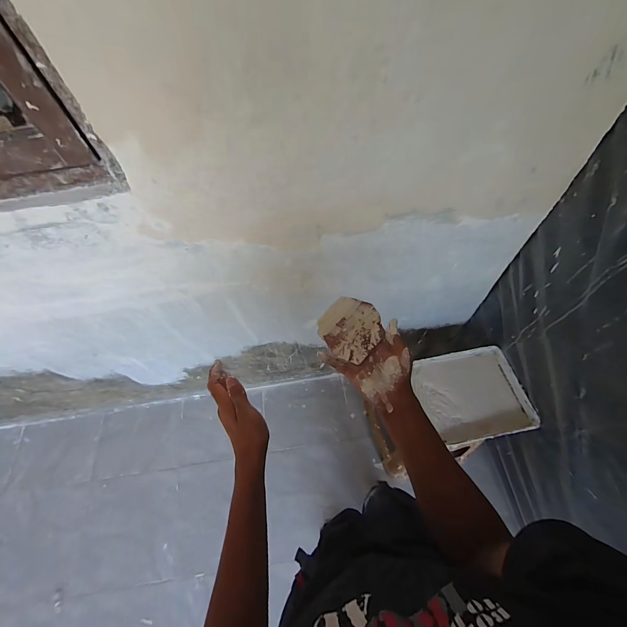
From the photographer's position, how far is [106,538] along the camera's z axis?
1.271m

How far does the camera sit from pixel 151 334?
99.1 cm

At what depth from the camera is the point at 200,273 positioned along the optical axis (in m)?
0.769

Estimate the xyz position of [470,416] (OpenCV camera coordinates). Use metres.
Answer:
(0.476, 0.312, 0.955)

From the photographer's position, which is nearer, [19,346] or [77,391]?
[19,346]

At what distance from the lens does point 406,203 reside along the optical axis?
65.9 centimetres

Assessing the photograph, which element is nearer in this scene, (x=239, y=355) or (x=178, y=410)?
(x=239, y=355)

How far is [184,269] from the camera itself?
0.741m

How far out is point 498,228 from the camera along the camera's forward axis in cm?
76.5

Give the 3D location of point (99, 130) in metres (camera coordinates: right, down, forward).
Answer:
(-0.320, -0.274, 0.470)

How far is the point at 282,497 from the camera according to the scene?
1.277 m

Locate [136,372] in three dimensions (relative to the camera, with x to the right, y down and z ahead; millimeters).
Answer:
(-680, 227, 1206)

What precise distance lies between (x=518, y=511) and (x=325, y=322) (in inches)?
43.96

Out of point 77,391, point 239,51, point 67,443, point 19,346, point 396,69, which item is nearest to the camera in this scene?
point 239,51

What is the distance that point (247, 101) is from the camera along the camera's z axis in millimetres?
461

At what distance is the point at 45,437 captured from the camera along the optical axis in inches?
58.37

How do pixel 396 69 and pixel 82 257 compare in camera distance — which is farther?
pixel 82 257

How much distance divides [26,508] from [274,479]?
1.091m

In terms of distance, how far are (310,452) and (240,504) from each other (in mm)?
963

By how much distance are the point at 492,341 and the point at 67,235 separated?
3.933 ft

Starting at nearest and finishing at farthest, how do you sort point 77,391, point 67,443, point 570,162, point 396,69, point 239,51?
point 239,51 < point 396,69 < point 570,162 < point 77,391 < point 67,443

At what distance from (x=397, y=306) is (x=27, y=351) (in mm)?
1184

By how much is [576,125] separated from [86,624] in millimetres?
2044
